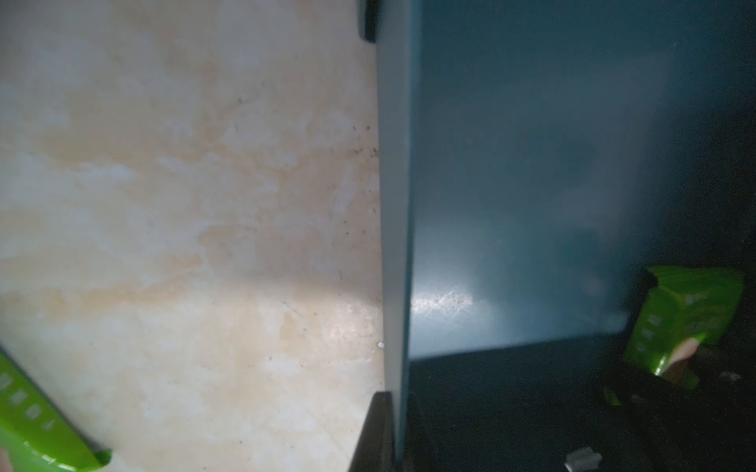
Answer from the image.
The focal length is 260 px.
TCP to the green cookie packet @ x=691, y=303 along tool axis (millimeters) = 29
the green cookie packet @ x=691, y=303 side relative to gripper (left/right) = right
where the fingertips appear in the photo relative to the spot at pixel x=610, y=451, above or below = above
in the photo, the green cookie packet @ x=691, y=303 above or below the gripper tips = above
